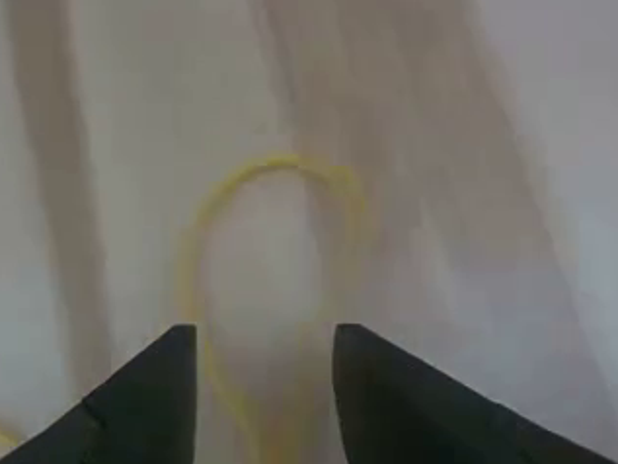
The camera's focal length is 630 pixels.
Operator: Find the distance between point (441, 355) and the camera.
Robot: Around 12.1 centimeters
Operator: Now find how far point (147, 252) is from point (615, 299).
Robot: Around 8.8 centimeters
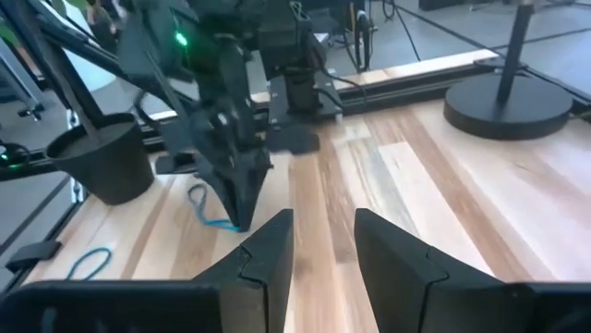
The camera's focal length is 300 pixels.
Operator: Find the distance between point (401, 31) and the camera.
Robot: Around 364.5 centimeters
Operator: Now find how far point (273, 71) is from point (91, 119).
Robot: Around 27.5 centimeters
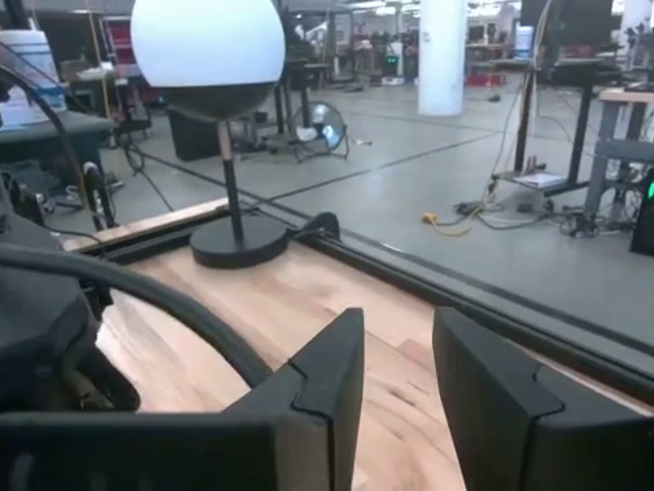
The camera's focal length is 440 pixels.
Operator: Find the distance between point (506, 191) and the camera.
Robot: Around 339.6 centimeters
Operator: Now find how far point (334, 269) is from point (503, 289).
Robot: Around 178.5 centimeters
